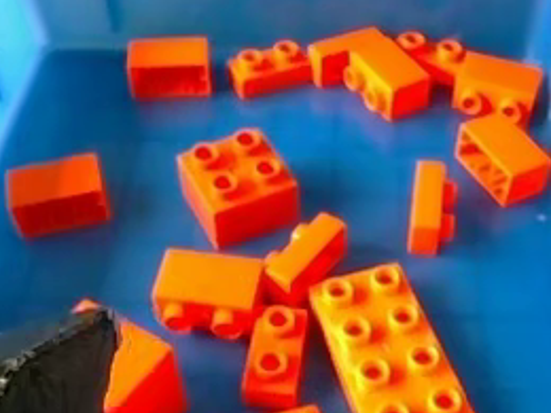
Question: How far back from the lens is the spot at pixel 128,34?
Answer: 35.4 cm.

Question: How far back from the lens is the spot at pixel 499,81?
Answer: 31.3 cm.

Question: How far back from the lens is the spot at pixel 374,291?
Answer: 24.9 cm.

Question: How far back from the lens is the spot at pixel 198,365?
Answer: 24.6 cm.

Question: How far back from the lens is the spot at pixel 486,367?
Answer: 24.1 cm.

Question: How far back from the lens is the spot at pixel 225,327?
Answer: 24.5 cm.

